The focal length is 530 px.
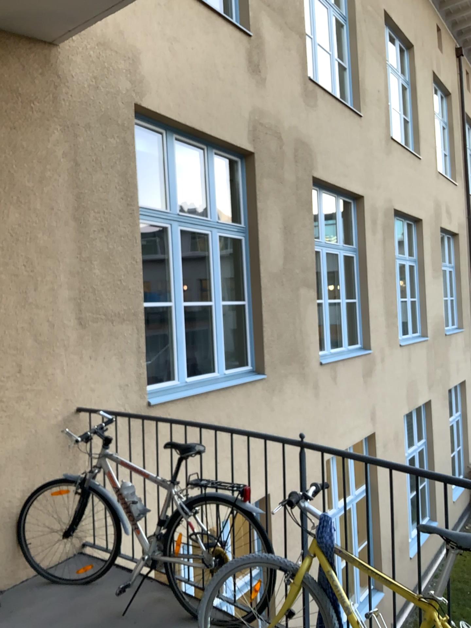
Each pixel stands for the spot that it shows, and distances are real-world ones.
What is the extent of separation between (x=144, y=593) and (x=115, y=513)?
1.62ft

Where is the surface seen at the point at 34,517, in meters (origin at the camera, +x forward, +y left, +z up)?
(3.50, 1.33, -1.40)

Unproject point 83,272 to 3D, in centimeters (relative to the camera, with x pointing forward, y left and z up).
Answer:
(389, 112, 26)

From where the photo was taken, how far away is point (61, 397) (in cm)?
368

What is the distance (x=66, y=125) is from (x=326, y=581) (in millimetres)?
3342

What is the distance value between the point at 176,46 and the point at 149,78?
0.53 metres

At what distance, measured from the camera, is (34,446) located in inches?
138

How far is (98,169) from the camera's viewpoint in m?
4.05

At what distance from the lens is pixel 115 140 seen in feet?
13.9

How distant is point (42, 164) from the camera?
11.9 ft

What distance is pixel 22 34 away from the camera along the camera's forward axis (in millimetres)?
3504

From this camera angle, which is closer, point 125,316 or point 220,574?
point 220,574

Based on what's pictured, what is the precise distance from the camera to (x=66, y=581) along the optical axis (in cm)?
330

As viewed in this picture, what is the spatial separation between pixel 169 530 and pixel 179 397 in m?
1.90

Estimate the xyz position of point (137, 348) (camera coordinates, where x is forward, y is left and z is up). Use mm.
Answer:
(4332, 798, -339)

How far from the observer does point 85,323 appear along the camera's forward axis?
3895 millimetres

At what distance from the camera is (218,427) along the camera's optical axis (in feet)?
9.04

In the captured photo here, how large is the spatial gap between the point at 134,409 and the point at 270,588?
2225 mm

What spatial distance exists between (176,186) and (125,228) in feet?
3.10
